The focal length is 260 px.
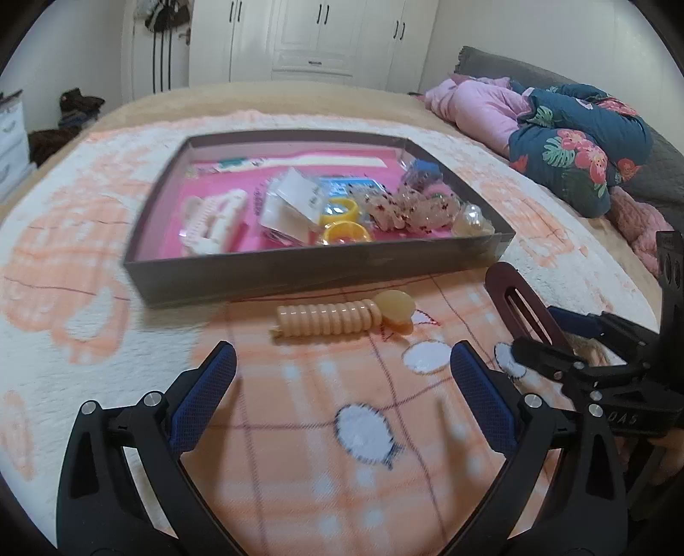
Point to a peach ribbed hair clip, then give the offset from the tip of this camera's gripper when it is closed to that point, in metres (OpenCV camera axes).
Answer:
(333, 320), offset (-0.004, -0.009, 0.009)

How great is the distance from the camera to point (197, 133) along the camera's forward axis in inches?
13.68

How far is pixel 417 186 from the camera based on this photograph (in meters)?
0.249

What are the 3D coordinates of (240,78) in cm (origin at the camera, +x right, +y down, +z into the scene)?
(-93.0, -177.3, 179.4)

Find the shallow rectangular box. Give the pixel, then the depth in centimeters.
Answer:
(299, 273), 15.1 centimeters

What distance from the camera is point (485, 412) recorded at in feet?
0.233

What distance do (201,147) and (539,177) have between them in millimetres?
747

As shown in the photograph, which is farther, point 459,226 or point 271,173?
point 271,173

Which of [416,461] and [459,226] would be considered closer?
[416,461]

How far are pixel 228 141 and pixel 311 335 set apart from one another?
0.262m

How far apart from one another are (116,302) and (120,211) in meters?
0.119

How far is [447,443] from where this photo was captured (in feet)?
0.339

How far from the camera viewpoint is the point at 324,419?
0.107 metres

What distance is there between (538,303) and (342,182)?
8.72 inches

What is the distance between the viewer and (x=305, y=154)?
312 millimetres

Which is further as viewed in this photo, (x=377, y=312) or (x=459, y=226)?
(x=459, y=226)

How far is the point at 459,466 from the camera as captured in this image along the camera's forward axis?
0.093 metres

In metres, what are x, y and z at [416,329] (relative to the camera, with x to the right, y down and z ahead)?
(0.047, 0.036, 0.159)

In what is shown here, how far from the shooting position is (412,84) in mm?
2254
